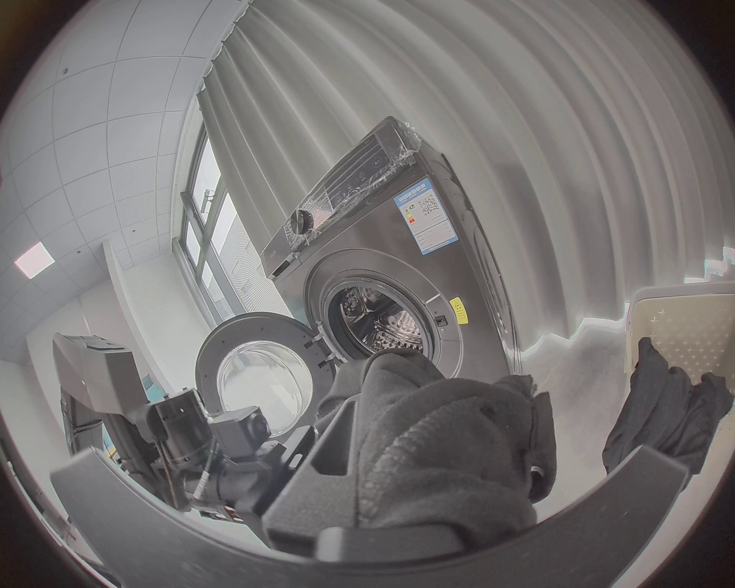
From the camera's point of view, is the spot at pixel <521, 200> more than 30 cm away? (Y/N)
Y
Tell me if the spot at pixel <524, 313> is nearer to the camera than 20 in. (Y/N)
N
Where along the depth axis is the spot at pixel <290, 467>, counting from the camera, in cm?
10.5 cm
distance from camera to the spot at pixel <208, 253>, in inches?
88.4 in
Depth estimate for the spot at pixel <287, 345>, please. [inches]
22.5 in
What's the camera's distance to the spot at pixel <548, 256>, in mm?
533 mm
